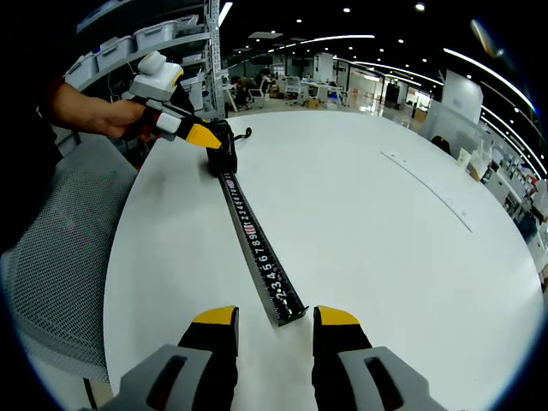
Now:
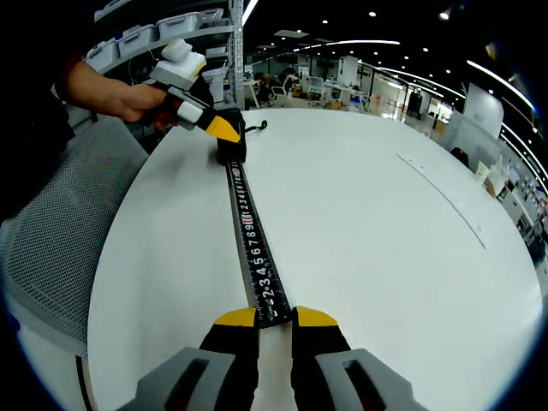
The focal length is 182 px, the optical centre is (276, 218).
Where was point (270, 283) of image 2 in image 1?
[281, 286]
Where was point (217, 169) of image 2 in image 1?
[211, 180]
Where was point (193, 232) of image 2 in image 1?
[198, 245]
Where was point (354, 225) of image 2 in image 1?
[346, 224]
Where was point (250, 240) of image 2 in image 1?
[256, 248]
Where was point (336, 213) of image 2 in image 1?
[330, 214]
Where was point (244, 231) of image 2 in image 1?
[249, 241]
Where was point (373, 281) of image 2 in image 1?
[370, 272]
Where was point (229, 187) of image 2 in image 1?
[227, 199]
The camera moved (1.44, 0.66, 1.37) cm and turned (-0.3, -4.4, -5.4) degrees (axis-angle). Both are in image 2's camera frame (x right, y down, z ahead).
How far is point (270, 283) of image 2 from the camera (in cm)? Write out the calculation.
In image 1: (281, 286)
Lens distortion: small
With the camera's turn undone = (281, 286) rotated by (0.3, 4.4, 5.4) degrees = (289, 286)
Disparity in x = 289 - 270 = 19 px
Pixels from centre = 289 - 276 = 13 px
Depth = (focal length * move right - pixels from centre * move ahead) / disparity = (182 * 1.44 - 13 * 1.37) / 19 = (262.08 - 17.81) / 19 = 244.27 / 19 = 12.9 cm
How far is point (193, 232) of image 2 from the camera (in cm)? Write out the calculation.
In image 1: (198, 245)
Lens distortion: too large to triangulate
Depth: about 17.8 cm
